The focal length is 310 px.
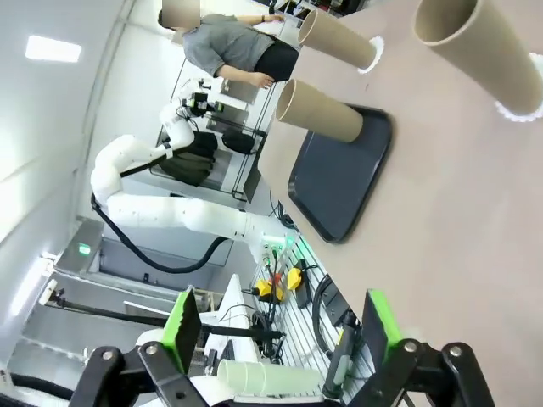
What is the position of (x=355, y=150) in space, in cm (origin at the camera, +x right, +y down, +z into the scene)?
(16.0, -12.0, 57.5)

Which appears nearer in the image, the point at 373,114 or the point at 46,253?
the point at 373,114

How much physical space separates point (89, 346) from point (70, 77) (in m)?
2.735

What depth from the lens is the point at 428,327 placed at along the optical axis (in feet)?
1.065

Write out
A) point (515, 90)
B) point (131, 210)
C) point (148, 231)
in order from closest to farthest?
point (515, 90), point (131, 210), point (148, 231)

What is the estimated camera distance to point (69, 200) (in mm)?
3589

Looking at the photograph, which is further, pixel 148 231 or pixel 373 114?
pixel 148 231

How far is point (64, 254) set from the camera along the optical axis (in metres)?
3.476

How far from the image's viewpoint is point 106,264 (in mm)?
4574

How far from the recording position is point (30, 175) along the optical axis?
7.383ft

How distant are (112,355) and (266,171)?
1007 millimetres

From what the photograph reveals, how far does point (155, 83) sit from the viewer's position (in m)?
3.670

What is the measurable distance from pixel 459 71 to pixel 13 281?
11.513 ft

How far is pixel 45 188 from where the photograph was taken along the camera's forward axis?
8.691 ft

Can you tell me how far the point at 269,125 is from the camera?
13.844 ft

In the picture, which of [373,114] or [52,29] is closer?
[373,114]

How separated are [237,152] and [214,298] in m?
2.030

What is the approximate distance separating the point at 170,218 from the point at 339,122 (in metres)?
0.648

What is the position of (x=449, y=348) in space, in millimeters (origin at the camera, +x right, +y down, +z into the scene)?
(61, 47, 87)

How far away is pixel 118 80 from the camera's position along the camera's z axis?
3.511 meters

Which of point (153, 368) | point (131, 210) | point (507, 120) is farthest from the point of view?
point (131, 210)

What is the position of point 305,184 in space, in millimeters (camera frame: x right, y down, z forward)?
(80, -68, 748)

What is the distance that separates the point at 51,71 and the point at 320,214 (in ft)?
9.338
